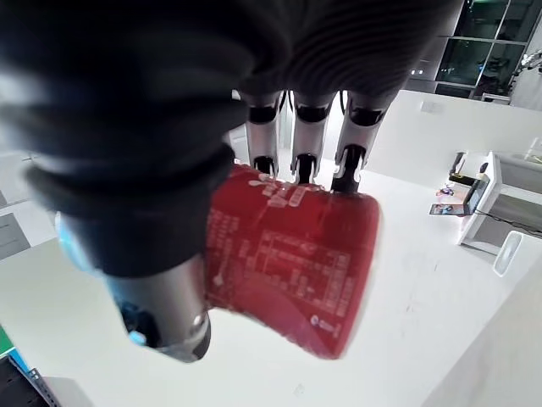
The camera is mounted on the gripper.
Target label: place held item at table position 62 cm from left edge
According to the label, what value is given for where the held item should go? 62 cm
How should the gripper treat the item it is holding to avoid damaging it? Hold it firmly enough not to drop it, but without squeezing so hard that it dents or crushes.
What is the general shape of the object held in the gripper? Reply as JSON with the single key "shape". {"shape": "cylinder"}
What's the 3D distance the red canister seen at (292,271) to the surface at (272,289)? 10 mm.
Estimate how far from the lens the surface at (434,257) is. 1220 mm.
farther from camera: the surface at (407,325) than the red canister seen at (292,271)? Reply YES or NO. YES.
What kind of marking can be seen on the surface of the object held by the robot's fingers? It has pale printed text and symbols on it.
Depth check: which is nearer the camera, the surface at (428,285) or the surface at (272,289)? The surface at (272,289).
